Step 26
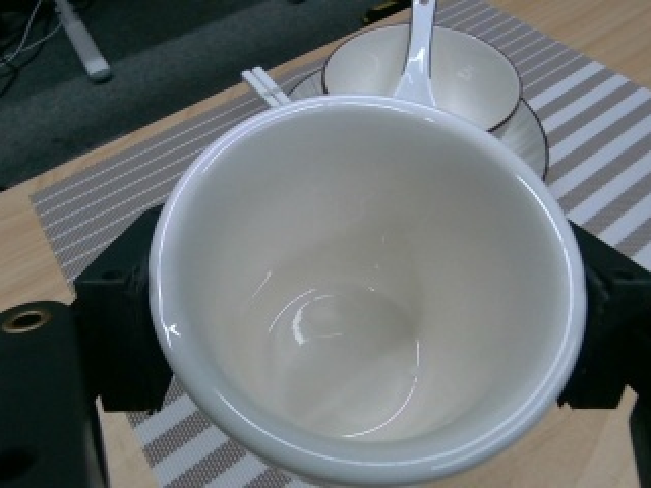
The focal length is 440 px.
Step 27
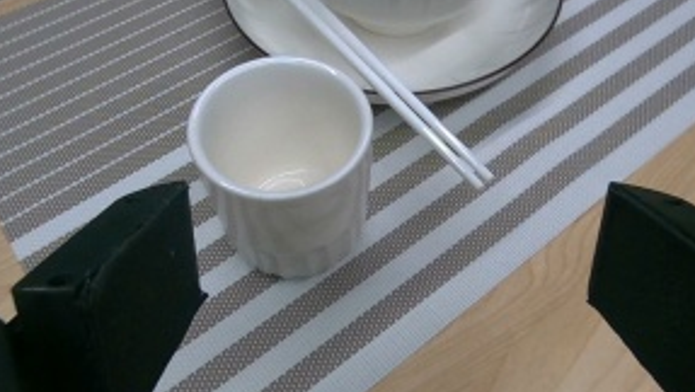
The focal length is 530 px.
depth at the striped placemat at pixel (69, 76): 12 in
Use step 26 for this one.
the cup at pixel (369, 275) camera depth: 5 in
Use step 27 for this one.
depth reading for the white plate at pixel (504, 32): 12 in
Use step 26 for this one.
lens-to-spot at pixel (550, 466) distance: 8 in
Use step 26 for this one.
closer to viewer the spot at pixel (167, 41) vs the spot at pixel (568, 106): the spot at pixel (568, 106)
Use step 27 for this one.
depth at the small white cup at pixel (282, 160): 10 in
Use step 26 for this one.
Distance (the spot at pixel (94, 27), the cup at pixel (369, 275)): 77 in
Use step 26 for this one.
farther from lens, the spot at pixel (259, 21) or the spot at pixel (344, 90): the spot at pixel (259, 21)
